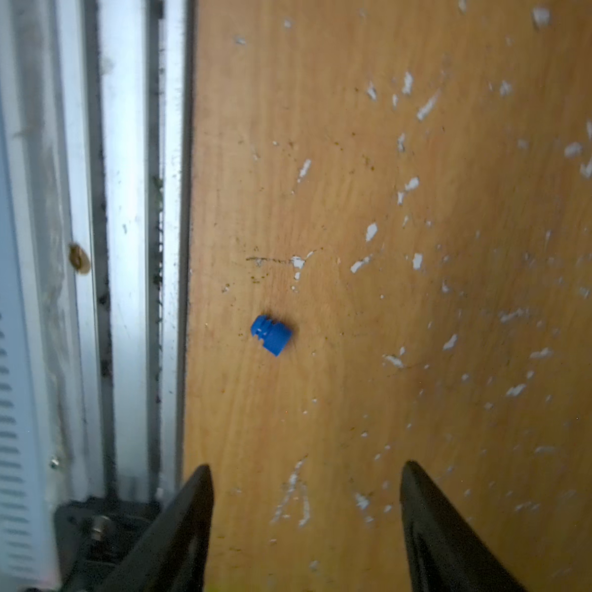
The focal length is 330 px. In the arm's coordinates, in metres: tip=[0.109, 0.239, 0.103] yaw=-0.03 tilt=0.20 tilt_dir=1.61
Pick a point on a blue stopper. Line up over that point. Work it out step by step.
Blue stopper: pixel (268, 329)
Where the gripper would land: (303, 338)
Gap right in the image ≈ -0.020 m
Gap up in the image ≈ 0.006 m
Image right, in the arm's axes = (cos(yaw), sin(yaw)) = (cos(-0.03), sin(-0.03)) = (1.000, -0.030)
Image up, in the arm's axes = (-sin(yaw), cos(yaw)) = (0.030, 1.000)
Move = gap right × image right + gap up × image up = -0.020 × (1.000, -0.030) + 0.006 × (0.030, 1.000) = (-0.020, 0.007) m
New position = tip + move = (0.109, 0.239) + (-0.020, 0.007) = (0.089, 0.246) m
Length of the move = √((-0.020)² + 0.007²) = 0.021 m
Lined up already (within 0.02 m)? 0.021 ≥ 0.02, so no
